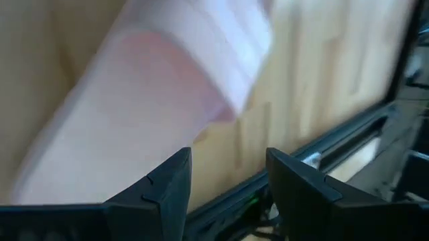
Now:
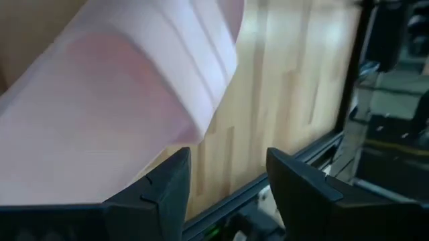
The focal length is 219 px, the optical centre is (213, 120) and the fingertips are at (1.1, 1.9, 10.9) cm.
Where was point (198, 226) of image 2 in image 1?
[237, 196]
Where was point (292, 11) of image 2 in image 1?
out of view
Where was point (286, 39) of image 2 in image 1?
[327, 3]
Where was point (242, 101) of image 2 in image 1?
[279, 76]
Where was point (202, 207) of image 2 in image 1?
[240, 179]
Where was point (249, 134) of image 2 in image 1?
[287, 109]
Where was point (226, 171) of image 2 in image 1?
[263, 145]
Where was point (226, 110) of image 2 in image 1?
[262, 86]
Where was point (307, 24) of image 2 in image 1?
out of view
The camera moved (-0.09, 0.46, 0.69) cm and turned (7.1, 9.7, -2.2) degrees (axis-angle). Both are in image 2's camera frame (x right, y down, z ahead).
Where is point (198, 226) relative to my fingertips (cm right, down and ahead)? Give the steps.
Match in image 1: (237, 196)
Lens distortion: small
Without the rotation = (237, 196) rotated by (-7.1, -9.7, 2.2) degrees = (196, 228)
Parallax in x = 196 - 198 = -2 px, too small to triangulate
Estimated depth ≈ 24.4 cm
Right of the camera = (x - centre x) · depth / focal length = (198 - 213) · 24.4 / 219 = -1.7 cm
Down from the camera = (y - centre y) · depth / focal length = (226 - 120) · 24.4 / 219 = 11.8 cm
From the fingertips = (right, down, depth) - fingertips = (-1.7, 11.8, 24.4) - (1.1, 1.9, 10.9) = (-2.8, 9.9, 13.5) cm
Between the fingers? no
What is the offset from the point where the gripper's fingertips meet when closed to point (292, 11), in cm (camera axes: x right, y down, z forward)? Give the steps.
Match in image 1: out of view, so can't triangulate
Estimated depth ≈ 25.8 cm
Right of the camera ≈ 9.5 cm
Down from the camera ≈ -13.1 cm
From the fingertips = (right, down, depth) - fingertips = (9.5, -13.1, 25.8) - (1.1, 1.9, 10.9) = (8.4, -15.0, 14.9) cm
Between the fingers? no
